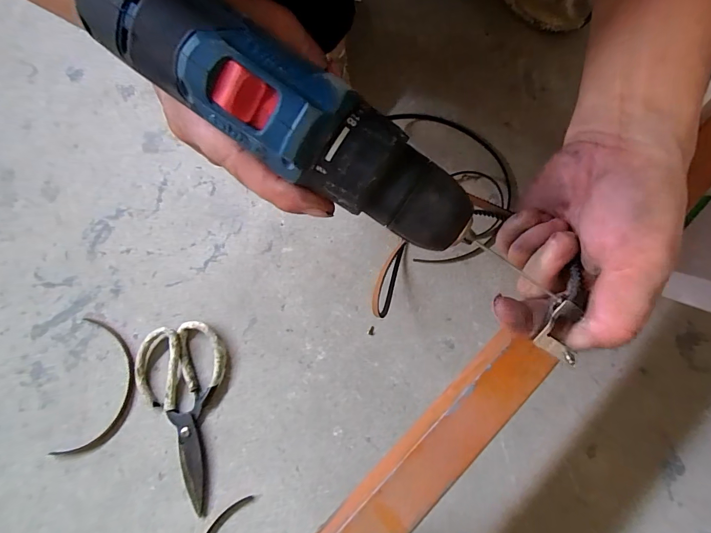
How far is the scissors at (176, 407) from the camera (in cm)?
41.7
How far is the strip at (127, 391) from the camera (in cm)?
43.8
